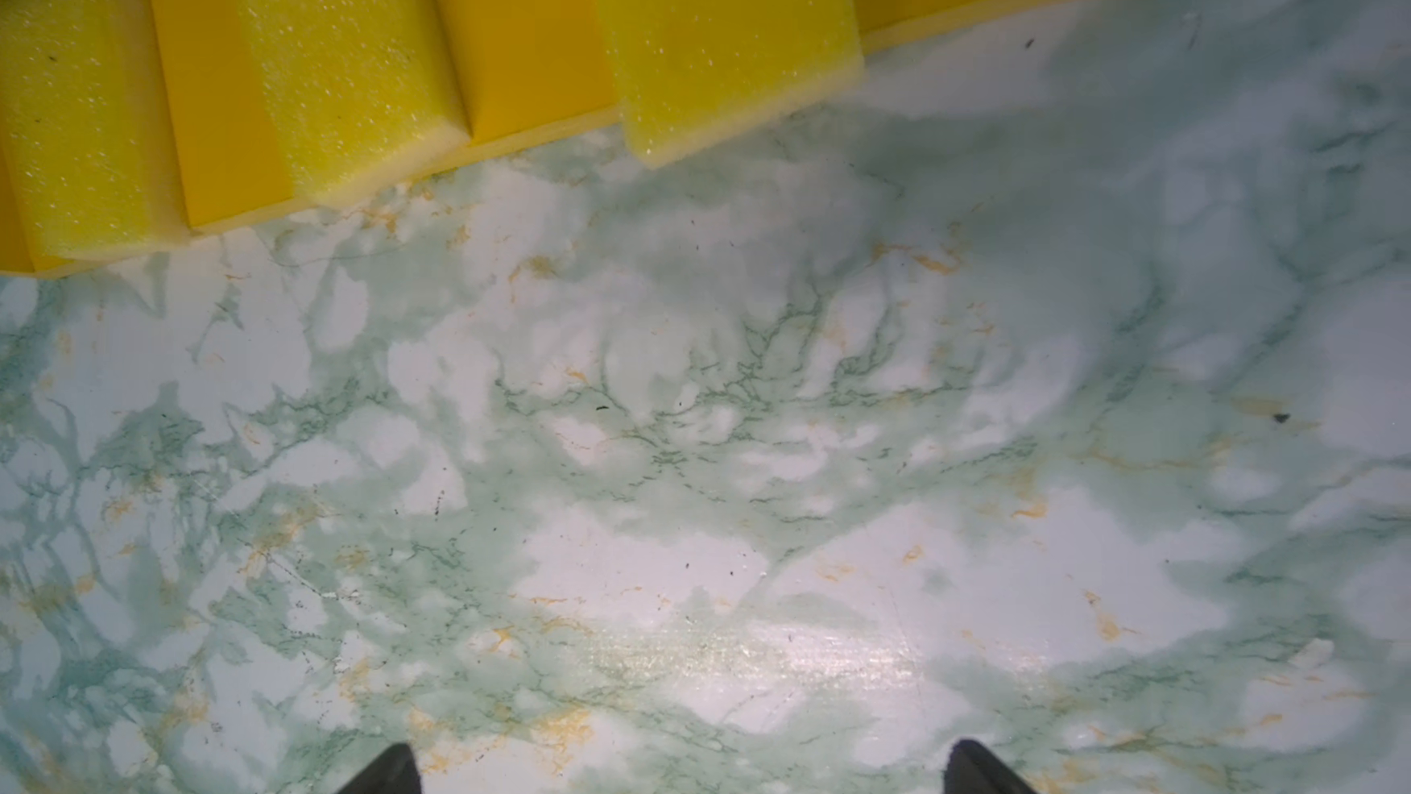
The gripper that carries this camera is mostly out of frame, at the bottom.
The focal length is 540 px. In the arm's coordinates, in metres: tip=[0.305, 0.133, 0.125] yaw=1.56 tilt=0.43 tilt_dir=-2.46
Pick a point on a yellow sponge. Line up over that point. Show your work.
Yellow sponge: at (350, 55)
Spot straight below the gripper: (754, 567)
Offset right in the image ≈ -0.138 m
Offset up in the image ≈ 0.168 m
Image right, in the arm's axes = (cos(yaw), sin(yaw)) = (cos(1.56), sin(1.56)) = (0.011, 1.000)
Image up, in the arm's axes = (-sin(yaw), cos(yaw)) = (-1.000, 0.011)
Move = offset right · image right + offset up · image up = -0.138 · (0.011, 1.000) + 0.168 · (-1.000, 0.011) = (-0.170, -0.136) m
Goal = tip + move = (0.305, 0.133) + (-0.170, -0.136) = (0.135, -0.003) m
Distance to move = √((-0.170)² + (-0.136)²) = 0.218 m
Already lined up (within 0.02 m)? 0.218 ≥ 0.02, so no
